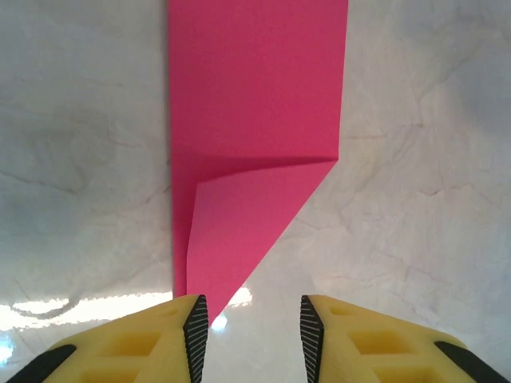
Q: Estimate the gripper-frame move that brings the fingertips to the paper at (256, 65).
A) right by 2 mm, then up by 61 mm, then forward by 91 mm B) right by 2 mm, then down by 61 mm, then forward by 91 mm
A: A) right by 2 mm, then up by 61 mm, then forward by 91 mm
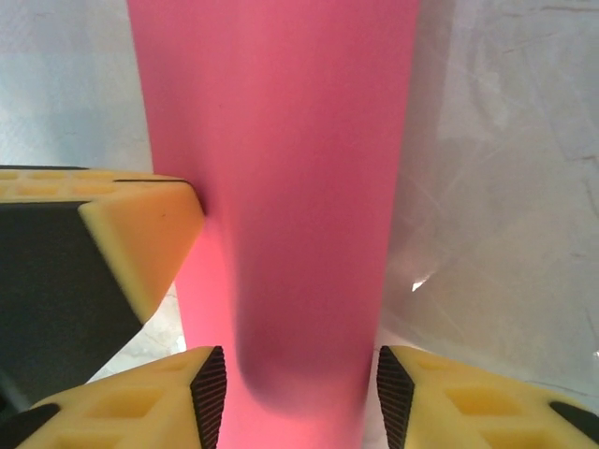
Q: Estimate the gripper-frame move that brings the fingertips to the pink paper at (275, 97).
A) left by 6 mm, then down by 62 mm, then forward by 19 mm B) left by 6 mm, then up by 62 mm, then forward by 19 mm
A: B) left by 6 mm, then up by 62 mm, then forward by 19 mm
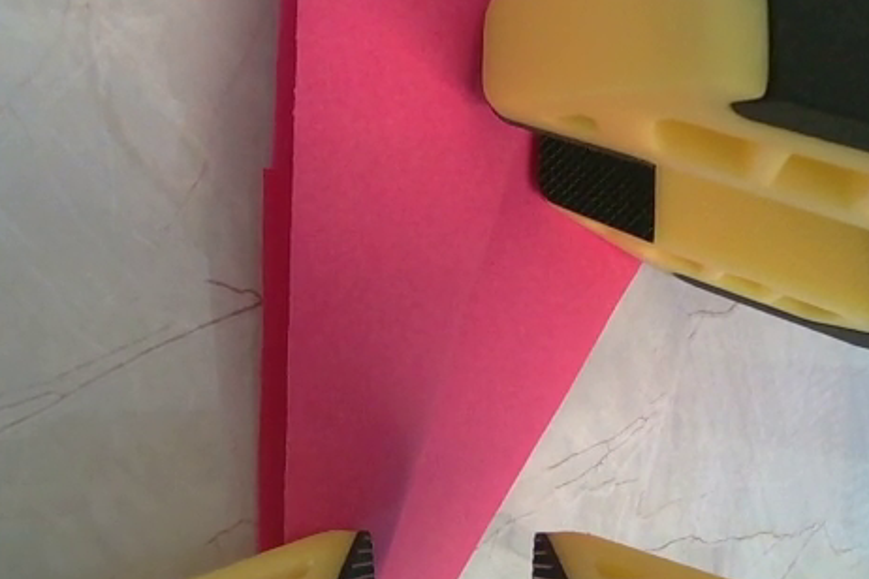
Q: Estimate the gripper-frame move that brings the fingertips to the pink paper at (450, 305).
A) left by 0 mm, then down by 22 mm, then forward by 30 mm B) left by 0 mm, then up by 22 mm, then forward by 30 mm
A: B) left by 0 mm, then up by 22 mm, then forward by 30 mm
